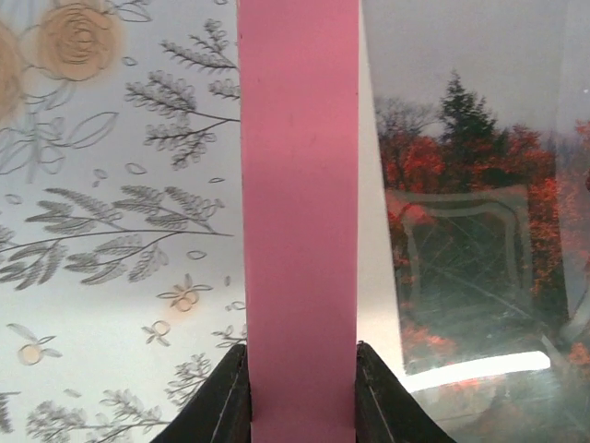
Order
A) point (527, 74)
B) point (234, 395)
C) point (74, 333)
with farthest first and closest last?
point (74, 333), point (527, 74), point (234, 395)

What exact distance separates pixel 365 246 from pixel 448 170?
1.45 inches

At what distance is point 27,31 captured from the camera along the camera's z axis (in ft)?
0.452

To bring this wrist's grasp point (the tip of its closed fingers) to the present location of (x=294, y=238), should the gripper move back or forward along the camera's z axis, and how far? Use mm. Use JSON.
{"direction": "back", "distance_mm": 18}

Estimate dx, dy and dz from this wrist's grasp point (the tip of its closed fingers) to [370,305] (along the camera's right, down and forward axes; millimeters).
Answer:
(24, -6, 41)

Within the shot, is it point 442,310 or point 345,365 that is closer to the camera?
point 345,365

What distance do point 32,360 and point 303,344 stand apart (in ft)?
0.413

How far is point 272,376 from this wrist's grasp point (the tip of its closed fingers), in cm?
1.7

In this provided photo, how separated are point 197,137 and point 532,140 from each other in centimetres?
11.1

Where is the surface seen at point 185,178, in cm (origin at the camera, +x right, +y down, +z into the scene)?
(-3.8, -1.5, 14.0)

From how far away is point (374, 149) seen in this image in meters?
0.131

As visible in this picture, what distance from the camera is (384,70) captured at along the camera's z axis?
0.129m

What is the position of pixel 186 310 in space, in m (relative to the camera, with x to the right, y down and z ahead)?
(-0.039, 0.032, 0.144)

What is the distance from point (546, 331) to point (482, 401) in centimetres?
3.2

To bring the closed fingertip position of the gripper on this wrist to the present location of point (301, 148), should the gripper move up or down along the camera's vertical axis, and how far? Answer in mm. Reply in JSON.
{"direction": "up", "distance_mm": 48}

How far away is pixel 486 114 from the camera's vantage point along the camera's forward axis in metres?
0.129

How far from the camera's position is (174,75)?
0.137 meters

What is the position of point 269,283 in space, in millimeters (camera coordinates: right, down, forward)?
(-5, 12, 78)

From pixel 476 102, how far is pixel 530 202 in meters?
0.037

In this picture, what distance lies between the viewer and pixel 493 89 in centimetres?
12.8

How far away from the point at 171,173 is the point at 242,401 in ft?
0.299

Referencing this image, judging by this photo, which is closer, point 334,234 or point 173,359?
point 334,234

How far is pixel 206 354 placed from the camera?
0.477ft

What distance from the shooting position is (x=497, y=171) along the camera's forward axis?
0.426 feet

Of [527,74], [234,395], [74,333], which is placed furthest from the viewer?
[74,333]

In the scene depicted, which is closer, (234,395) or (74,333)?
(234,395)

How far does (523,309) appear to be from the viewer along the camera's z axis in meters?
0.133
